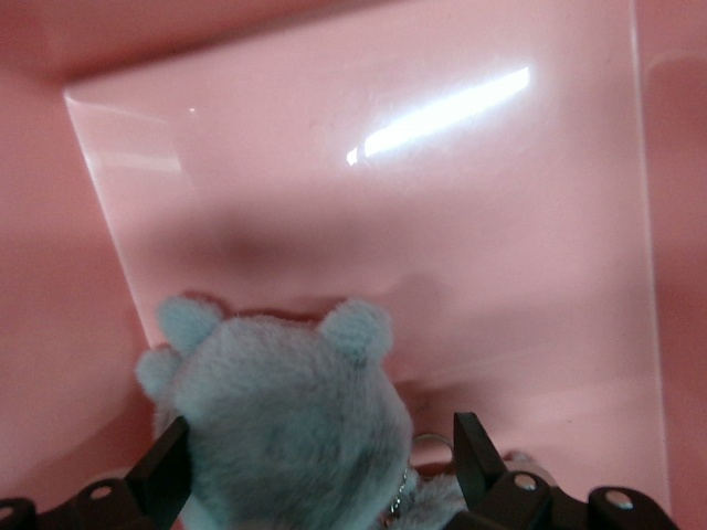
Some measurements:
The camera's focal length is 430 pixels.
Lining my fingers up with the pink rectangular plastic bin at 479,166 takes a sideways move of 0.06 m right.
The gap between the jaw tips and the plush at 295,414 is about 0.04 m.
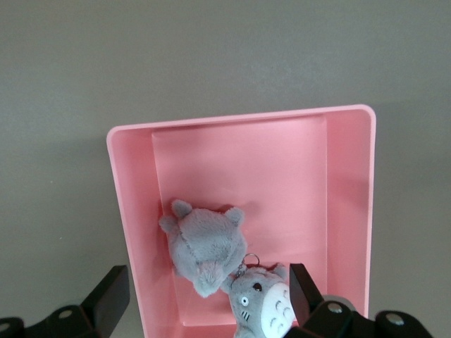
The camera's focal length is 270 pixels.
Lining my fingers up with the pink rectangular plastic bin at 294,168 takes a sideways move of 0.10 m right.
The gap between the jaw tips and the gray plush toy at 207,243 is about 0.14 m.
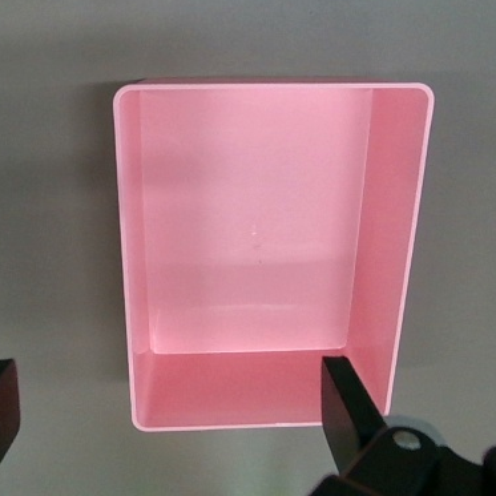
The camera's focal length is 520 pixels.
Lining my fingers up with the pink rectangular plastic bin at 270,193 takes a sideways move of 0.08 m right.
